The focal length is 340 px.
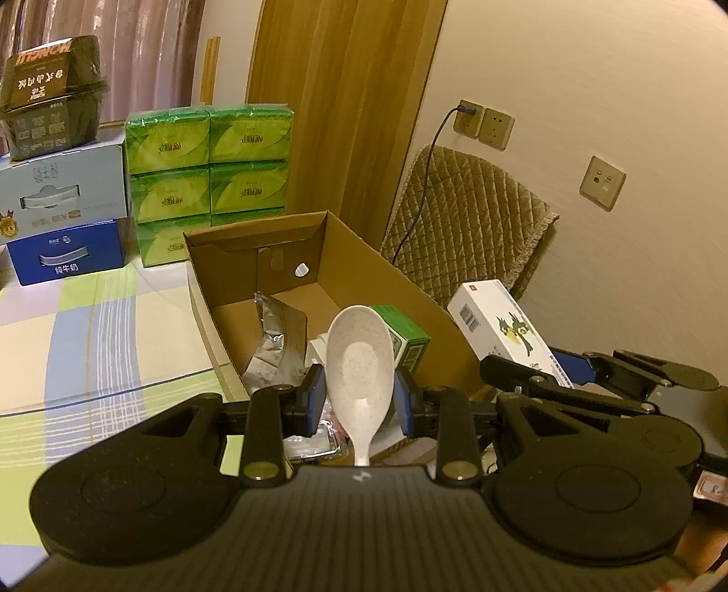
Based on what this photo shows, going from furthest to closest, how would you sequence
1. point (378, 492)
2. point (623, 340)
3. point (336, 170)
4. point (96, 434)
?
point (336, 170)
point (623, 340)
point (96, 434)
point (378, 492)

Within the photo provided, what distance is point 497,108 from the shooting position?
700 mm

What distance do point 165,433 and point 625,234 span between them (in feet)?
2.524

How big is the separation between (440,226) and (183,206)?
0.615 m

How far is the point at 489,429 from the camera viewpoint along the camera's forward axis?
9.3 cm

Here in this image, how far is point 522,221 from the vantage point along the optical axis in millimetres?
668

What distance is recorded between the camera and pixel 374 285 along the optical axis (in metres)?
0.436

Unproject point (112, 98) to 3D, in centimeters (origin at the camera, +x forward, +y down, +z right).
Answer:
(92.9, -79.0, -102.7)

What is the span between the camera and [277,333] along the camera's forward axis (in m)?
0.370

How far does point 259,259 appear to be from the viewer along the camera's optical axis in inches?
18.09

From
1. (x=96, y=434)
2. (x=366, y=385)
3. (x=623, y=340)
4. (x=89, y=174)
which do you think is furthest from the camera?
(x=623, y=340)

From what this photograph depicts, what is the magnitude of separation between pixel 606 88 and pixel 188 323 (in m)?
0.883

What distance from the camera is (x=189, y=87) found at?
43.12 inches

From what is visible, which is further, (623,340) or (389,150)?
(389,150)

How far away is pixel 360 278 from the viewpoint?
0.459m

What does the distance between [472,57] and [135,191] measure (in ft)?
2.732

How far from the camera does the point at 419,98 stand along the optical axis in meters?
0.863

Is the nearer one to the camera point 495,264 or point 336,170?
point 495,264

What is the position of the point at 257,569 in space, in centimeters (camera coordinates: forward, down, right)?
(3.6, 4.1, -1.6)

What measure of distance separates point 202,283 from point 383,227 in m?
0.770

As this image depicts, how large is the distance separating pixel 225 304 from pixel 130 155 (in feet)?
0.893

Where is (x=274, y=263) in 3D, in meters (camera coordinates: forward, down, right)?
(0.480, -0.041, -0.130)

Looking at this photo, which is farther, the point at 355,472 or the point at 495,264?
the point at 495,264
